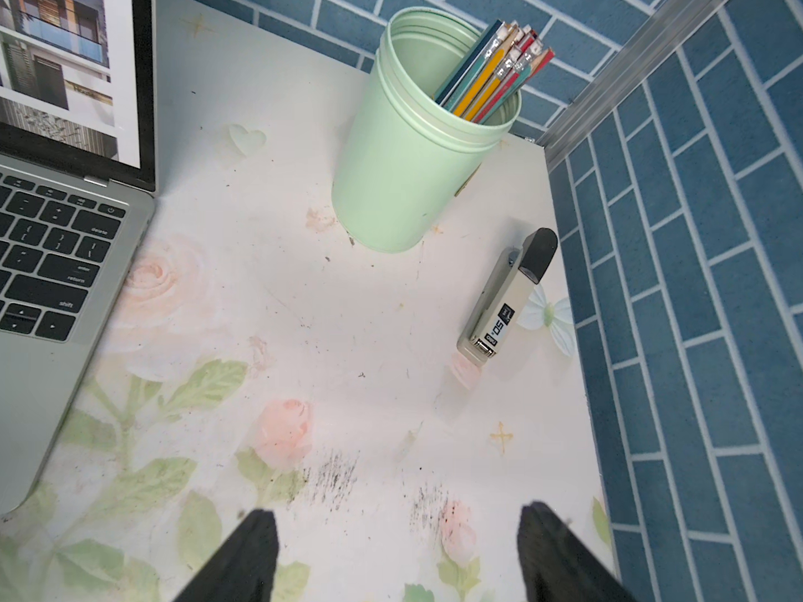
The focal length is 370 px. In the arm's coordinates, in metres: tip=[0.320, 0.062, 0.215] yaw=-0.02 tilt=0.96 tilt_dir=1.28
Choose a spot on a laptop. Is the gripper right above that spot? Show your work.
Laptop: pixel (4, 182)
Going straight down, the gripper lands at: (287, 504)
Gap right in the picture ≈ -0.226 m
Gap up in the picture ≈ 0.192 m
Picture right, in the arm's axes = (cos(yaw), sin(yaw)) = (cos(-0.02), sin(-0.02)) = (1.000, -0.020)
Picture up, in the arm's axes = (-sin(yaw), cos(yaw)) = (0.020, 1.000)
Move = gap right * picture right + gap up * picture up = -0.226 * (1.000, -0.020) + 0.192 * (0.020, 1.000) = (-0.222, 0.197) m
New position = tip + move = (0.320, 0.062) + (-0.222, 0.197) = (0.098, 0.259) m
Distance to move = sqrt((-0.222)^2 + 0.197^2) = 0.297 m
Lined up (within 0.02 m)? 0.297 >= 0.02, so no
